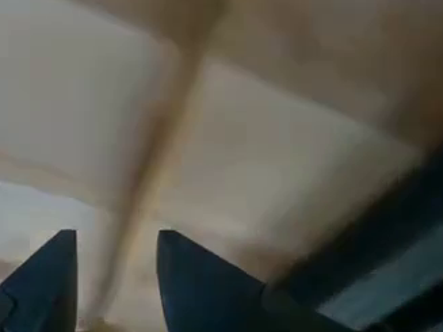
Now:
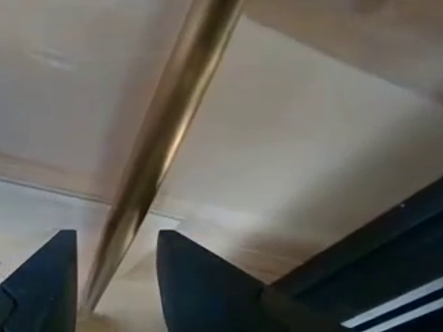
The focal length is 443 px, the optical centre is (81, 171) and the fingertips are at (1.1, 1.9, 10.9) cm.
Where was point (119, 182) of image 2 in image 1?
[123, 195]
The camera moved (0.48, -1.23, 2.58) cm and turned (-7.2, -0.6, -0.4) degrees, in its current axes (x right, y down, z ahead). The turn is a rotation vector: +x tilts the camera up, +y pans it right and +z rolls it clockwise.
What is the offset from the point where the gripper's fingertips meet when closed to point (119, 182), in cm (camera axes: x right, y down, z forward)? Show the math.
Match in image 1: (123, 195)
Lens distortion: small
Corrected for the turn = (123, 195) rotated by (7.2, 0.6, 0.4) degrees = (128, 140)
Disparity in y = 140 - 182 = -42 px
Pixels from centre = 140 - 171 = -31 px
Depth = (focal length × move down - pixels from centre × move ahead) / disparity = (443 × (-1.23) - (-31) × 2.58) / (-42) = (-544.89 - (-79.98)) / (-42) = -464.91 / (-42) = 11.1 cm
Right of the camera = (x - centre x) × depth / focal length = (119 - 81) × 11.1 / 443 = 1.0 cm
Down from the camera = (y - centre y) × depth / focal length = (182 - 171) × 11.1 / 443 = 0.3 cm
From the fingertips = (right, down, depth) - fingertips = (1.0, 0.3, 11.1) - (1.1, 1.9, 10.9) = (-0.1, -1.6, 0.2) cm
If I closed now, would that point be between the fingertips? maybe
